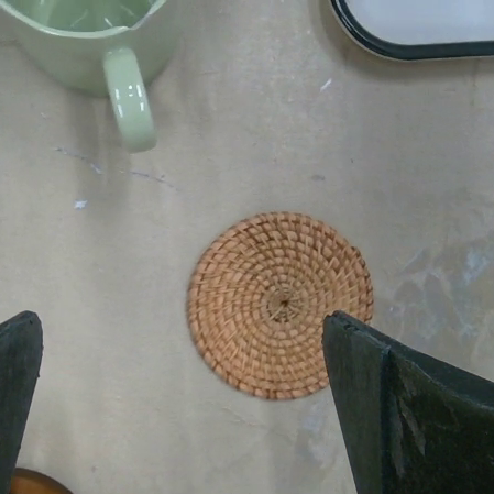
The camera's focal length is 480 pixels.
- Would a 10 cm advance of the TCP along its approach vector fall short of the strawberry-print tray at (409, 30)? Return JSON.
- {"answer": true}
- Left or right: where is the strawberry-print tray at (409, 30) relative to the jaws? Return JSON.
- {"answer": "right"}
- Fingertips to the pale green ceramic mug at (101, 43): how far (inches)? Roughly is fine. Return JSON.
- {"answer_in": 5}
